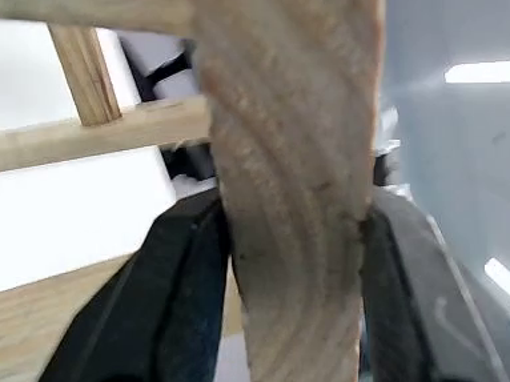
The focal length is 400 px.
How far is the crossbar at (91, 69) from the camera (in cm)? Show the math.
Actual size: about 2.2 cm
Endpoints: (67, 78), (105, 65)
Size in pixels = sqrt((105 - 67)^2 + (78 - 65)^2) = 40 px
Distance = focal length * actual size / size in pixels = 400 * 2.2 / 40 = 22.0 cm
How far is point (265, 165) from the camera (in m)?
0.076
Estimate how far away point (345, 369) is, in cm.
9.6
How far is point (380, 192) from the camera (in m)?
0.082
